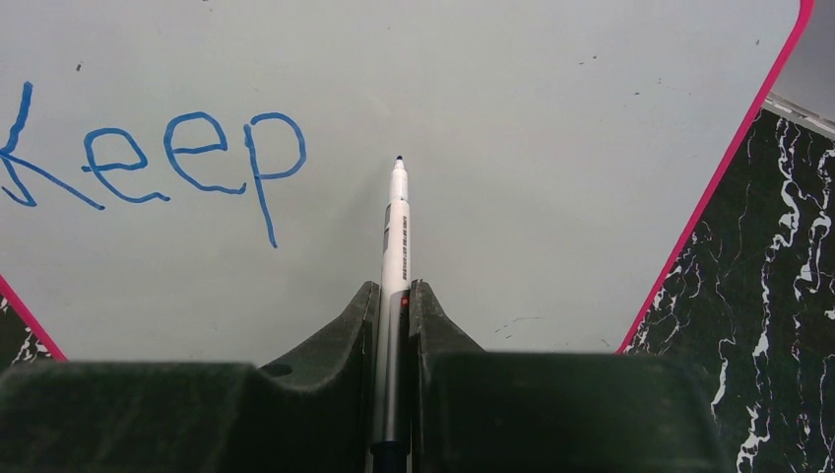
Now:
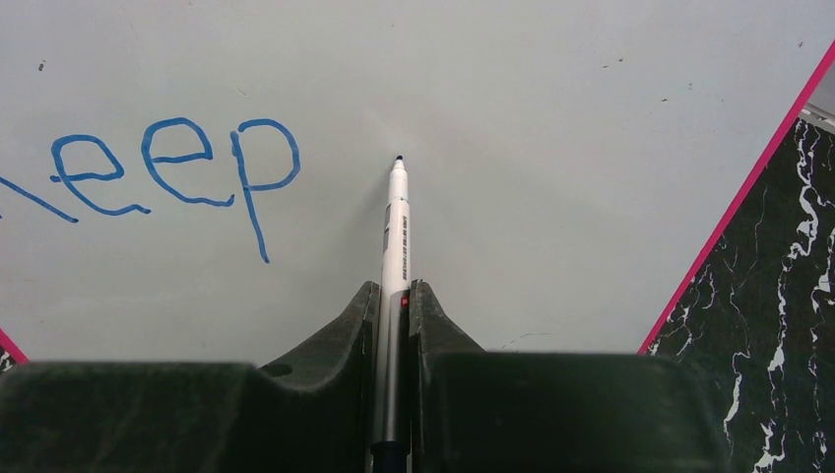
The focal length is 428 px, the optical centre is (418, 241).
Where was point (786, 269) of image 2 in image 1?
[769, 259]
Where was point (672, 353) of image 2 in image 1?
[660, 340]
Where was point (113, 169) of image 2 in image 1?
[138, 160]
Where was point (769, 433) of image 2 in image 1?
[755, 415]
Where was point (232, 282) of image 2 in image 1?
[243, 266]
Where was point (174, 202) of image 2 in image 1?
[192, 190]
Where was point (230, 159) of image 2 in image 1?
[243, 149]
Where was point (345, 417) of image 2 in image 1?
on the gripper
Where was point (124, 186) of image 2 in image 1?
[147, 175]
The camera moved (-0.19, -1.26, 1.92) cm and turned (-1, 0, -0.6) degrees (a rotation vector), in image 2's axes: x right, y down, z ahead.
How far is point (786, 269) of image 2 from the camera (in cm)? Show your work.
Match in image 1: (769, 259)
Lens distortion: small
Corrected for the turn = (769, 259) rotated by (1, 0, 0.6) degrees = (769, 255)
Shift in x = 769 − 786 = -17 px
Pixels from centre = 769 − 418 = 351 px
Depth = (focal length × move right − pixels from centre × move ahead) ÷ shift = (428 × (-0.19) − 351 × 1.92) ÷ (-17) = (-81.32 − 673.92) ÷ (-17) = -755.24 ÷ (-17) = 44.4 cm
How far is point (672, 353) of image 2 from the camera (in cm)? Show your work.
Match in image 1: (660, 340)
Lens distortion: small
Corrected for the turn = (660, 340) rotated by (1, 0, 0.6) degrees = (658, 335)
Shift in y = 335 − 353 = -18 px
Pixels from centre = 335 − 241 = 94 px
Depth = (focal length × move down − pixels from centre × move ahead) ÷ shift = (428 × (-1.26) − 94 × 1.92) ÷ (-18) = (-539.28 − 180.48) ÷ (-18) = -719.76 ÷ (-18) = 40.0 cm
